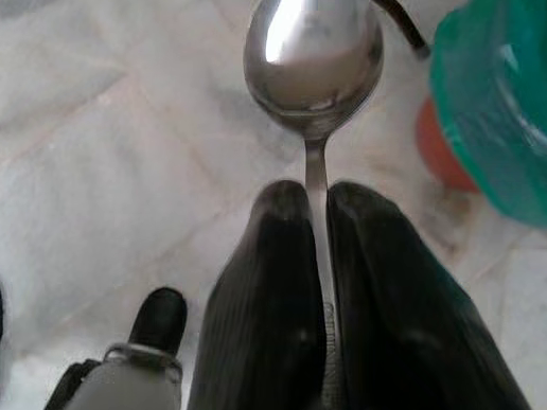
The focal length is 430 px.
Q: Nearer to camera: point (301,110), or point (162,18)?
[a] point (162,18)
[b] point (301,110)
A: [b]
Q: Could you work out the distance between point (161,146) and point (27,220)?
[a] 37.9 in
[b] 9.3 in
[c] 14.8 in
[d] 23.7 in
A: [b]
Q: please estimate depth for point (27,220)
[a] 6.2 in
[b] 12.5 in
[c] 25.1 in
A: [c]
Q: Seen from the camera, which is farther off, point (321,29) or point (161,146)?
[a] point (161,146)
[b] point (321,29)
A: [a]
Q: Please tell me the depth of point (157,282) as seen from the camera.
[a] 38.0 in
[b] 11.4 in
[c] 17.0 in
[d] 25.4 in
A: [d]
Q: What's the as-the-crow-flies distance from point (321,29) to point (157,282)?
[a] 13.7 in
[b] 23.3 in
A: [b]
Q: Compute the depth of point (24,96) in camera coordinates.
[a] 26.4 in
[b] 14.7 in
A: [a]
